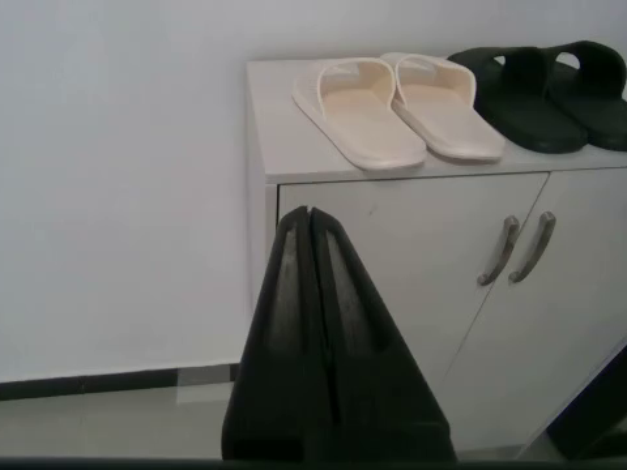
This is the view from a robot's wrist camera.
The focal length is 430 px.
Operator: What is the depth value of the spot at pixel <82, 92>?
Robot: 50.2 cm or so.
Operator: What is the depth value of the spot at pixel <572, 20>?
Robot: 60.5 cm or so.
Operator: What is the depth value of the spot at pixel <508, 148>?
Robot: 38.5 cm or so.
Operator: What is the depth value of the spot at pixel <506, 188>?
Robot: 38.0 cm or so.
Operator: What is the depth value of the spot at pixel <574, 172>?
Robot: 38.6 cm or so.
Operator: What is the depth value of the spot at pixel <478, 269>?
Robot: 44.7 cm or so.
